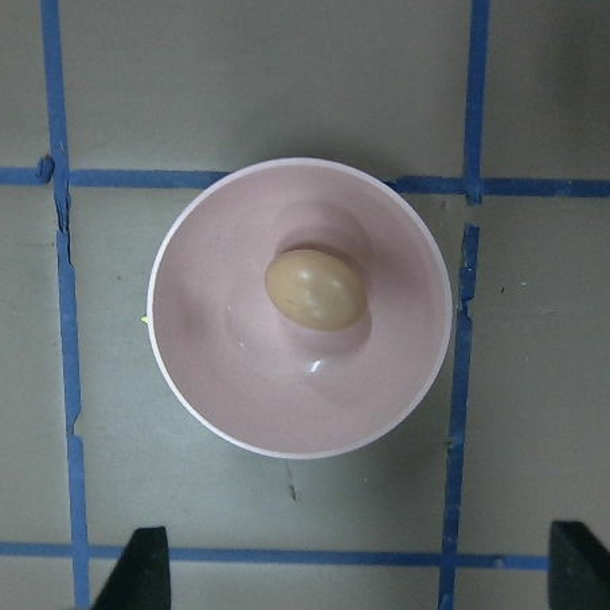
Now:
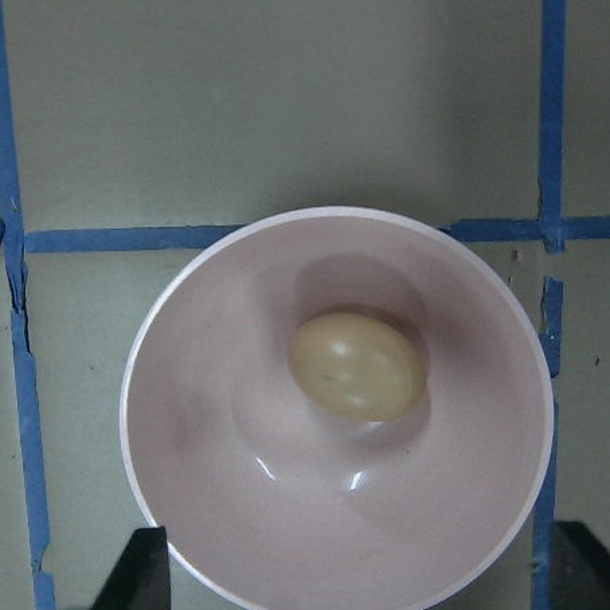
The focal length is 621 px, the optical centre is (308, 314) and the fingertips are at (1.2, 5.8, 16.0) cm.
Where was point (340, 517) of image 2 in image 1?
[301, 393]
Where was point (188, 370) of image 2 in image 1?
[195, 279]
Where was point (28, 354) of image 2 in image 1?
[70, 265]
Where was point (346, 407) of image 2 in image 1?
[308, 318]
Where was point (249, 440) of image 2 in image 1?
[237, 335]
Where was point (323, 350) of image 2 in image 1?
[291, 275]
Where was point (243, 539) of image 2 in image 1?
[232, 403]
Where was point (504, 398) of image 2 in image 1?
[422, 312]
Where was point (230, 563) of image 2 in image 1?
[222, 418]
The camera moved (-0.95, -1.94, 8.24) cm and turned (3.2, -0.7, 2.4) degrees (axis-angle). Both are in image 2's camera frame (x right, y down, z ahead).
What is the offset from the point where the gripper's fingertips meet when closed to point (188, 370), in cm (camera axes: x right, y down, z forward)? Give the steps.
Same point in image 1: (195, 279)
Lens distortion: small
Corrected for the turn = (195, 279) rotated by (-3.2, 0.7, -2.4) degrees = (202, 318)
Disparity in y = 318 − 370 = -52 px
Pixels from centre = 318 − 314 = 4 px
Depth = (focal length × move down − pixels from centre × move ahead) / disparity = (621 × (-1.94) − 4 × 8.24) / (-52) = (-1204.74 − 32.96) / (-52) = -1237.7 / (-52) = 23.8 cm
Right of the camera = (x − centre x) × depth / focal length = (188 − 308) × 23.8 / 621 = -4.6 cm
Down from the camera = (y − centre y) × depth / focal length = (370 − 314) × 23.8 / 621 = 2.1 cm
From the fingertips = (right, down, depth) − fingertips = (-4.6, 2.1, 23.8) − (1.2, 5.8, 16.0) = (-5.8, -3.7, 7.8) cm
Would the fingertips close on that exact spot? no
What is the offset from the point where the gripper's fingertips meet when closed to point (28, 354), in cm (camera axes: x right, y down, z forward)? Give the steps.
Same point in image 1: (70, 265)
Lens distortion: small
Corrected for the turn = (70, 265) rotated by (-3.2, 0.7, -2.4) degrees = (78, 310)
Disparity in x = 78 − 28 = 50 px
Pixels from centre = 78 − 308 = -230 px
Depth = (focal length × move right − pixels from centre × move ahead) / disparity = (621 × (-0.95) − (-230) × 8.24) / 50 = (-589.95 − (-1895.2)) / 50 = 1305.25 / 50 = 26.1 cm
Right of the camera = (x − centre x) × depth / focal length = (28 − 308) × 26.1 / 621 = -11.8 cm
Down from the camera = (y − centre y) × depth / focal length = (354 − 314) × 26.1 / 621 = 1.7 cm
From the fingertips = (right, down, depth) − fingertips = (-11.8, 1.7, 26.1) − (1.2, 5.8, 16.0) = (-13.0, -4.1, 10.1) cm
Would the fingertips close on that exact spot? no
